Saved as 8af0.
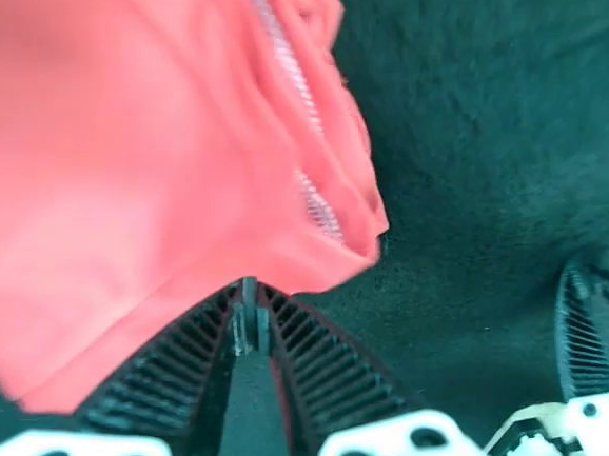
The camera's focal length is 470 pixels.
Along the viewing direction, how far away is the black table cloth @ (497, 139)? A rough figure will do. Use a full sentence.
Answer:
In this image, the depth of the black table cloth @ (497, 139) is roughly 7 inches.
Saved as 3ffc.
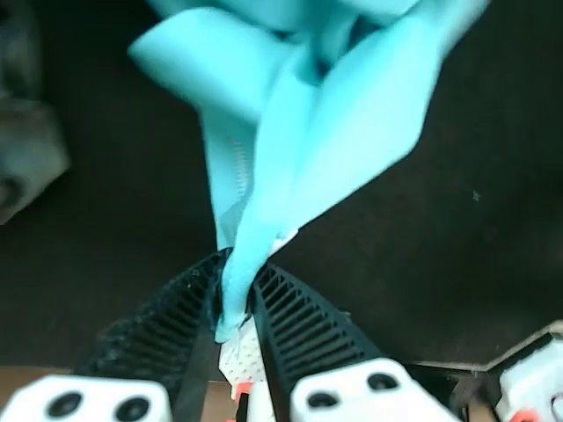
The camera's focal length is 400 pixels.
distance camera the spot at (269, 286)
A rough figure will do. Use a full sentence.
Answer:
Measured from the camera, the spot at (269, 286) is 5 inches away.
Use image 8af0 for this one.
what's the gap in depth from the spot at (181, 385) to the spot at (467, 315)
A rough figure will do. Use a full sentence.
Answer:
The range offset of the spot at (467, 315) beyond the spot at (181, 385) is 5 inches.
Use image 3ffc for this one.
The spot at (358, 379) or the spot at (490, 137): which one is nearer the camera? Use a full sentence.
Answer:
Between the spot at (358, 379) and the spot at (490, 137), the one closer to the camera is the spot at (358, 379).
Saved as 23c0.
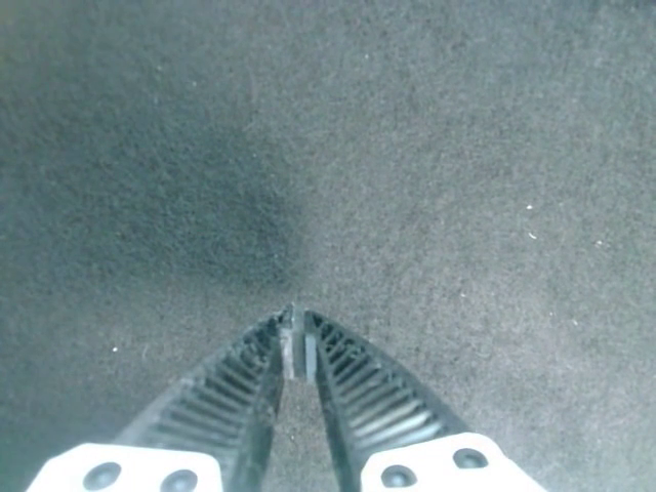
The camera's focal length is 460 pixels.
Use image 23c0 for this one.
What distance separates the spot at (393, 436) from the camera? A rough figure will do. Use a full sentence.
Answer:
From the look of it, the spot at (393, 436) is 3 inches from the camera.
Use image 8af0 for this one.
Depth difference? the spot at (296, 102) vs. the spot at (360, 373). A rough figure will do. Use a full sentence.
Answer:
How much farther the spot at (296, 102) is than the spot at (360, 373) from the camera: 3 inches.
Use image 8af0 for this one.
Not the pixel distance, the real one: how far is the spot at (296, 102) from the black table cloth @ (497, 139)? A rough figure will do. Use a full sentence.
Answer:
The estimated distance from the black table cloth @ (497, 139) to the spot at (296, 102) is 3 inches.
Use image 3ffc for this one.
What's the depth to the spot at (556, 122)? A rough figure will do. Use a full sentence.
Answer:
Along the camera's viewing axis, the spot at (556, 122) is 9 inches out.
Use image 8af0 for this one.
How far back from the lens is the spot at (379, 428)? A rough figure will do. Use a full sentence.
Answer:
From the lens, the spot at (379, 428) is about 3 inches away.
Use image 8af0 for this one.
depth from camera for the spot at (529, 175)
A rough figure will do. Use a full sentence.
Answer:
The camera sees the spot at (529, 175) at a depth of 7 inches.
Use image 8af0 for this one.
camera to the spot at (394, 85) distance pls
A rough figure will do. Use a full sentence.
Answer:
From the look of it, the spot at (394, 85) is 7 inches from the camera.
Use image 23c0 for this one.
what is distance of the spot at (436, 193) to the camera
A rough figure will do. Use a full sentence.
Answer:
From the look of it, the spot at (436, 193) is 6 inches from the camera.
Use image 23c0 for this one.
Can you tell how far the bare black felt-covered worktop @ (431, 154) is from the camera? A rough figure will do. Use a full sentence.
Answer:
Seen from the camera, the bare black felt-covered worktop @ (431, 154) lies at a depth of 6 inches.
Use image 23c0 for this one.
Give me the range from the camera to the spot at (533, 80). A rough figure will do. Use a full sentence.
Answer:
Along the camera's viewing axis, the spot at (533, 80) is 5 inches out.
